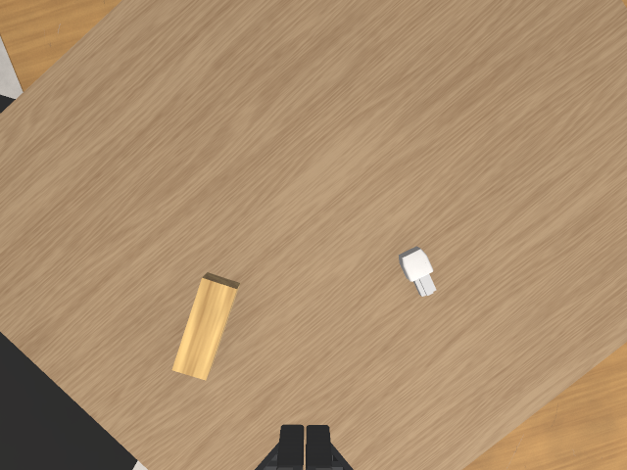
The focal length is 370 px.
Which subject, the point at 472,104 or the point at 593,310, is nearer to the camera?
the point at 472,104

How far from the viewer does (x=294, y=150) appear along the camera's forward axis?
25.7cm

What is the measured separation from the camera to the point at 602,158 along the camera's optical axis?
0.268 m

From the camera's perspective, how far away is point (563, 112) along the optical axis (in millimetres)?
262

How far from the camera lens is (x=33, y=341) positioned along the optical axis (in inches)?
10.56

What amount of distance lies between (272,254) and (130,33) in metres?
0.175

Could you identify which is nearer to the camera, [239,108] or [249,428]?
[239,108]

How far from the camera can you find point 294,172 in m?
0.260

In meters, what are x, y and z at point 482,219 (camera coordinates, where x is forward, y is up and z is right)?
(0.271, 0.011, 0.125)

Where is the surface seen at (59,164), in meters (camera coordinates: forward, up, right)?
(0.252, 0.048, -0.175)

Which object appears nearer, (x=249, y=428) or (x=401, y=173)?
(x=401, y=173)

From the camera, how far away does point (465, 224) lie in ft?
0.888

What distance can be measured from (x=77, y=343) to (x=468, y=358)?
0.296 metres

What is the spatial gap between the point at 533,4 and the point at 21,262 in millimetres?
400

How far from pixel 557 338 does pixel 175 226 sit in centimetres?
30.4

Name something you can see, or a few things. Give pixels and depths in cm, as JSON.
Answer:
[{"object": "block", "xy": [206, 326], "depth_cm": 25.6}, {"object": "plug", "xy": [417, 270], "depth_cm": 26.0}]

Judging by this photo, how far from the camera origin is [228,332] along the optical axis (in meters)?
0.274

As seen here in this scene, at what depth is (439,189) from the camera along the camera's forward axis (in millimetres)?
266
